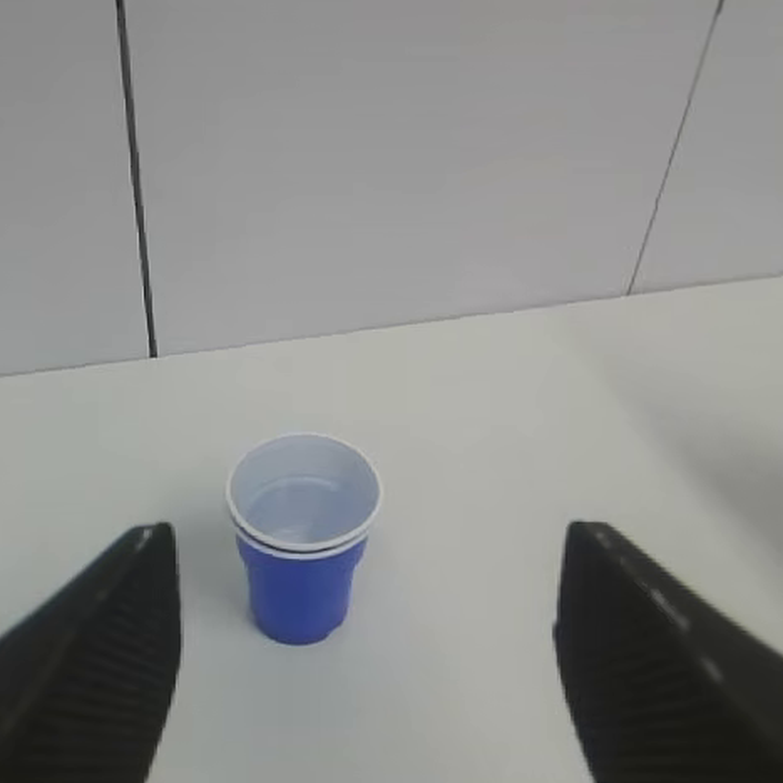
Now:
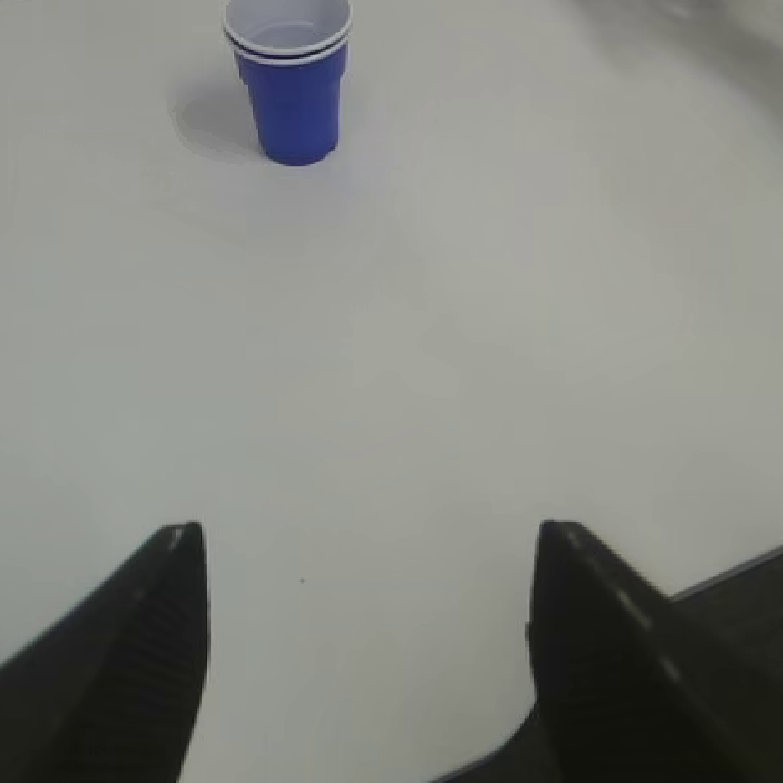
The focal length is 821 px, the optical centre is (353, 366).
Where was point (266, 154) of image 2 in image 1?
[260, 628]
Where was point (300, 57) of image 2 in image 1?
[310, 553]
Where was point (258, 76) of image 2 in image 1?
[259, 562]
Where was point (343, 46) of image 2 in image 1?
[363, 539]
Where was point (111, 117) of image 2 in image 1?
[78, 550]
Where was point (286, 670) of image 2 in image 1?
out of view
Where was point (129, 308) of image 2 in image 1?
out of view
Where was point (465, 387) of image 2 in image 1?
out of view
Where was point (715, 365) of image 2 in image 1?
out of view
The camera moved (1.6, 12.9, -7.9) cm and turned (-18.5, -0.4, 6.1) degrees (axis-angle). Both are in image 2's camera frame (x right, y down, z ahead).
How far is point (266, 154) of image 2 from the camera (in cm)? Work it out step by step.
Same point in image 1: (260, 628)
Lens distortion: small
With the camera's turn undone = (260, 628) rotated by (18.5, 0.4, -6.1) degrees = (283, 362)
Parallax in y = 362 - 154 = 208 px
Pixels from centre = 362 - 366 = -4 px
Depth = (focal length * move down - pixels from centre * move ahead) / parallax = (821 * 12.9 - (-4) * (-7.9)) / 208 = (10590.9 - 31.6) / 208 = 10559.3 / 208 = 50.8 cm
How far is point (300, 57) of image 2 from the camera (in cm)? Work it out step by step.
Same point in image 1: (310, 553)
Lens distortion: small
With the camera's turn undone = (310, 553) rotated by (18.5, 0.4, -6.1) degrees = (322, 288)
Parallax in y = 288 - 57 = 231 px
Pixels from centre = 288 - 366 = -78 px
Depth = (focal length * move down - pixels from centre * move ahead) / parallax = (821 * 12.9 - (-78) * (-7.9)) / 231 = (10590.9 - 616.2) / 231 = 9974.7 / 231 = 43.2 cm
